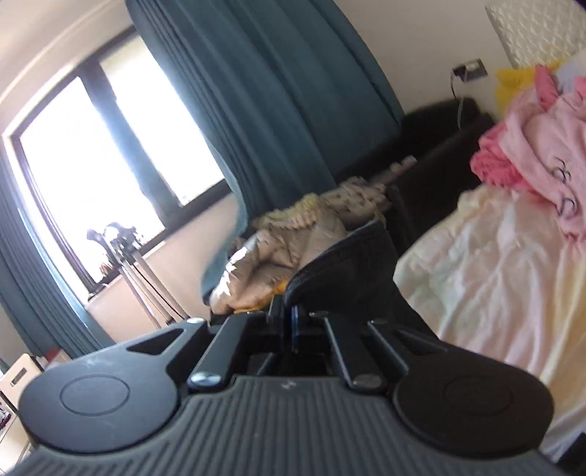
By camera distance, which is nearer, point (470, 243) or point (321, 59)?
point (470, 243)

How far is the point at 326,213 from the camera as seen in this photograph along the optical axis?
1.056 metres

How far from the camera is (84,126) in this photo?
132.6 cm

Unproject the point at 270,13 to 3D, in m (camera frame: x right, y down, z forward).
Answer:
(-0.098, -1.325, 1.227)

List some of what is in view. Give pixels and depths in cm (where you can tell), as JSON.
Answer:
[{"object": "bed", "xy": [494, 275], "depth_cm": 31.9}, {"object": "black garment", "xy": [352, 256]}]

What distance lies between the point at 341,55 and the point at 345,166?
2.333 ft

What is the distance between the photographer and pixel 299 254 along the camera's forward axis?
3.390 feet

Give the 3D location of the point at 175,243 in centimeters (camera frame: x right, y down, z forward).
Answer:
(-63.3, 4.3, 147.7)

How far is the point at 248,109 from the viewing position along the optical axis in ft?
4.324

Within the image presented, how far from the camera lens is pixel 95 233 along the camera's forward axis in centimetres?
101.9

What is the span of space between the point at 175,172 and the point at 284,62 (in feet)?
2.972

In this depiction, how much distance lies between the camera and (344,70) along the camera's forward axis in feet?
4.600

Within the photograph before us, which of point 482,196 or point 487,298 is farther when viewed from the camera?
point 482,196

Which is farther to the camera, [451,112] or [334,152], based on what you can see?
[334,152]

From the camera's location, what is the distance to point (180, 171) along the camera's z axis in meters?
1.517

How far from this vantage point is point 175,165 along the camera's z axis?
1504 millimetres

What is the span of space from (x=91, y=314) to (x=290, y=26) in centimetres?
216.1

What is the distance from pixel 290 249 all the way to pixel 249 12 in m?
1.384
